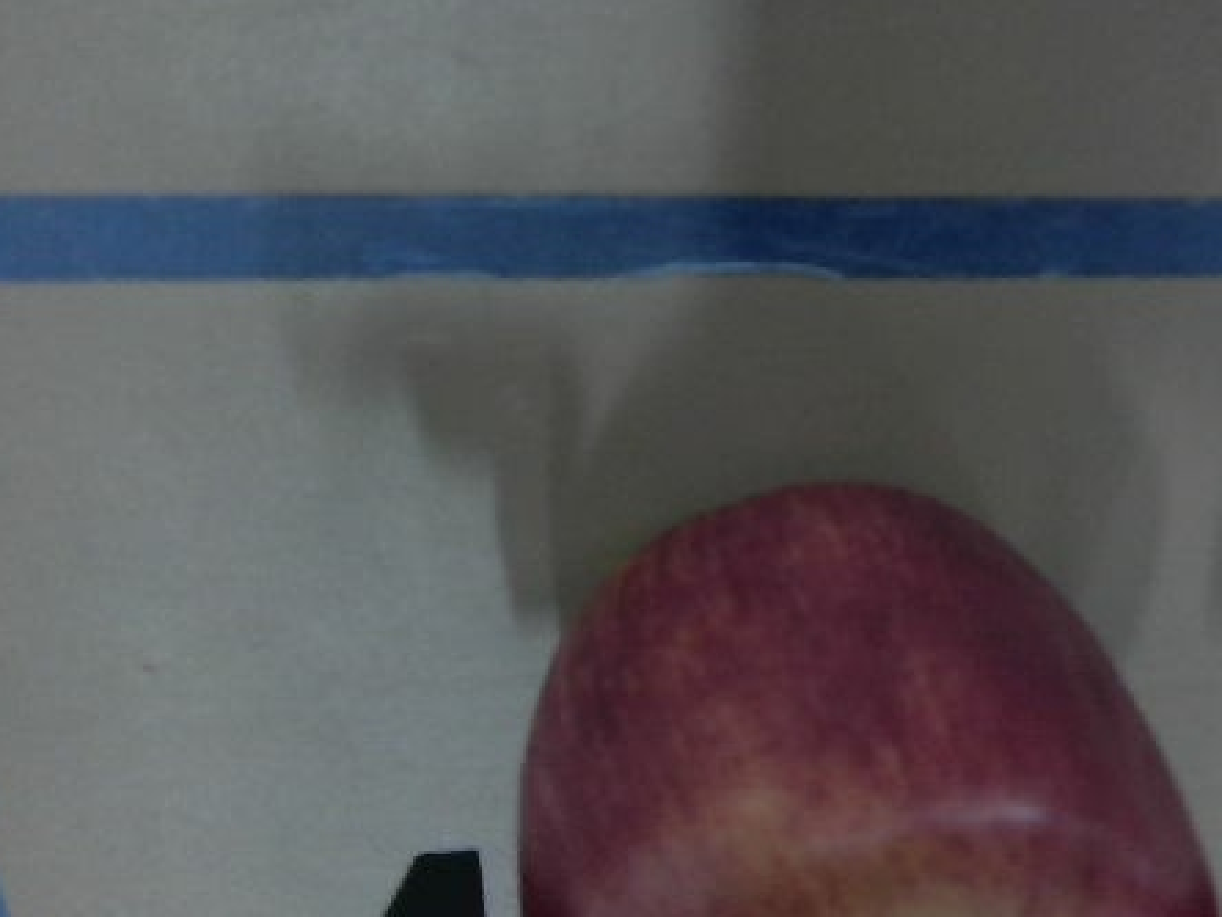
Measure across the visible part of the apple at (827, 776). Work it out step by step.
Real size: about 6.8 cm
Edges: (524, 776), (1168, 776)
Size in pixels = 1168 - 524 = 644 px
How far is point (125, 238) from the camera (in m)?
0.140
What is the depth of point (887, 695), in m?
0.120
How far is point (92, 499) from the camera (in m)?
0.153
